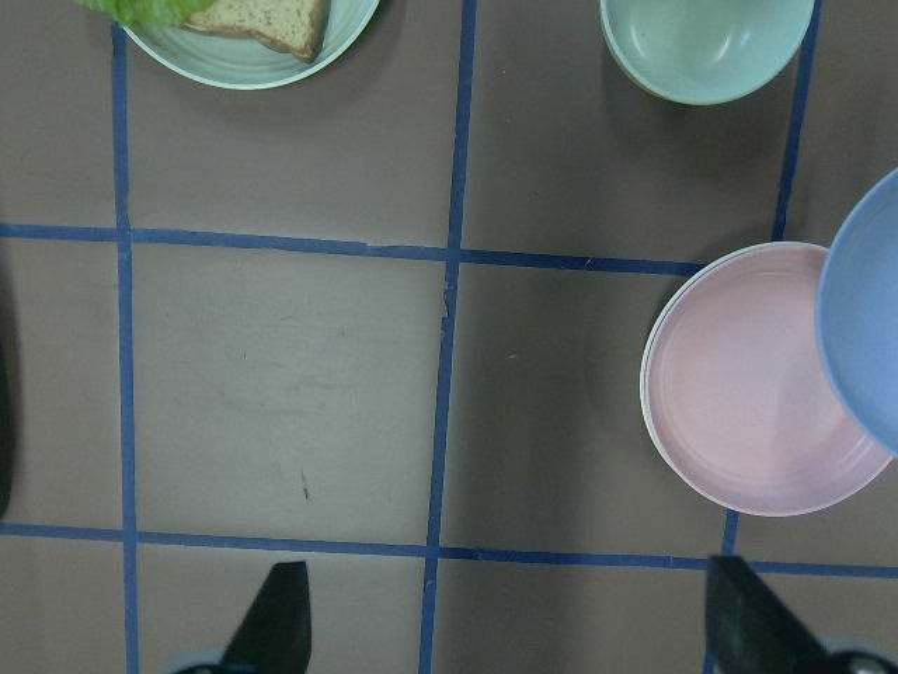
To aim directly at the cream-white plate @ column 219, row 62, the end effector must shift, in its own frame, up.
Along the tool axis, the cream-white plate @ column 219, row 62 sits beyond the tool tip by 12.4 inches.
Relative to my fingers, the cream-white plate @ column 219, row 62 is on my left.
